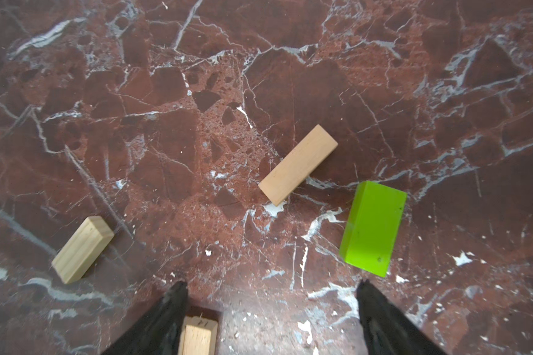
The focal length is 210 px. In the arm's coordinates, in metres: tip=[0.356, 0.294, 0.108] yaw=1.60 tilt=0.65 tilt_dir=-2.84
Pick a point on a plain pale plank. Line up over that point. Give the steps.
Plain pale plank: at (317, 145)
Where the gripper would land: (289, 249)
Gap right in the picture ≈ 0.029 m
Gap up in the picture ≈ 0.086 m
Picture right, in the arm's axes = (cos(yaw), sin(yaw)) = (cos(1.60), sin(1.60)) = (-0.029, 1.000)
Picture up, in the arm's axes = (-sin(yaw), cos(yaw)) = (-1.000, -0.029)
Move = gap right × picture right + gap up × picture up = 0.029 × (-0.029, 1.000) + 0.086 × (-1.000, -0.029) = (-0.087, 0.027) m
New position = tip + move = (0.356, 0.294) + (-0.087, 0.027) = (0.269, 0.321) m
Distance to move = √((-0.087)² + 0.027²) = 0.091 m
Lined up to begin with (within 0.02 m)? 0.091 ≥ 0.02, so no
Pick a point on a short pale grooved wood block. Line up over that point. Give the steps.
Short pale grooved wood block: at (92, 236)
Where the gripper would land: (289, 249)
Gap right in the picture ≈ -0.200 m
Gap up in the picture ≈ 0.010 m
Picture right, in the arm's axes = (cos(yaw), sin(yaw)) = (cos(1.60), sin(1.60)) = (-0.029, 1.000)
Picture up, in the arm's axes = (-sin(yaw), cos(yaw)) = (-1.000, -0.029)
Move = gap right × picture right + gap up × picture up = -0.200 × (-0.029, 1.000) + 0.010 × (-1.000, -0.029) = (-0.004, -0.200) m
New position = tip + move = (0.356, 0.294) + (-0.004, -0.200) = (0.352, 0.094) m
Distance to move = √((-0.004)² + (-0.200)²) = 0.200 m
Lined up to begin with (within 0.02 m)? 0.200 ≥ 0.02, so no
